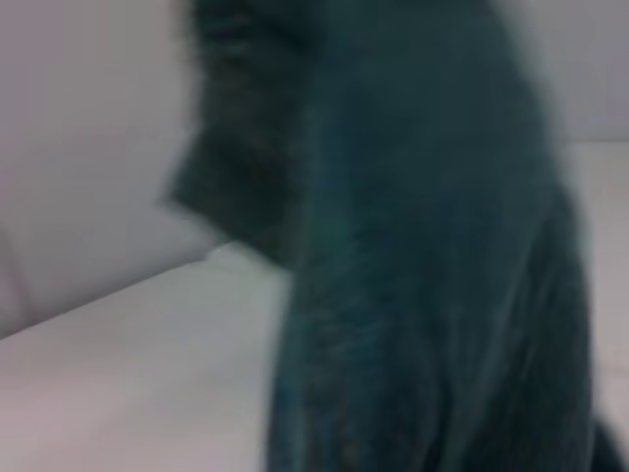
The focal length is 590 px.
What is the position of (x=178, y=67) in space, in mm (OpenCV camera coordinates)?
(-160, -192, 675)

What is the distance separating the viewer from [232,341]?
527mm

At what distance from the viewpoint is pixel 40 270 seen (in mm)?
620

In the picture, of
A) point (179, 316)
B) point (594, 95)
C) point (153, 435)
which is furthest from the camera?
point (594, 95)

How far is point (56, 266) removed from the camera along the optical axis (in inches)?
24.79

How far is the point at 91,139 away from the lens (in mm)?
625

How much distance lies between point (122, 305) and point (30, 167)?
170 millimetres

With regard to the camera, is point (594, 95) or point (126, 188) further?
point (594, 95)

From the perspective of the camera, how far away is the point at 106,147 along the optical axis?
2.091ft

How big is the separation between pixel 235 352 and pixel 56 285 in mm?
249

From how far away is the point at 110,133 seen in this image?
0.638 m

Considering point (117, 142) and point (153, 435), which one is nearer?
point (153, 435)

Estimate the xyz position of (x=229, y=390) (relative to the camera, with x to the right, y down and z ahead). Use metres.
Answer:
(-0.068, 0.115, 0.449)

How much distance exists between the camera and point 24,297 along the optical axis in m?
0.616

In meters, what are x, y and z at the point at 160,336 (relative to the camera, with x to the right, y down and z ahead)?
(-0.150, 0.093, 0.561)

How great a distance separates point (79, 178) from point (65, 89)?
0.089 meters

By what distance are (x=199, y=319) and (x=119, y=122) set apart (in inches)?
9.13

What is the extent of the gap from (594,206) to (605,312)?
26.5 centimetres

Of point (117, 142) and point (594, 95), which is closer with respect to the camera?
point (117, 142)

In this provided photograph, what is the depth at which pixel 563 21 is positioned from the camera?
882 millimetres

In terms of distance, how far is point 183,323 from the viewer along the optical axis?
0.582 metres

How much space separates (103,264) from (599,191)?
1.945 feet

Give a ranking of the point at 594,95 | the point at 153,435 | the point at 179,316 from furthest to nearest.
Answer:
the point at 594,95
the point at 179,316
the point at 153,435
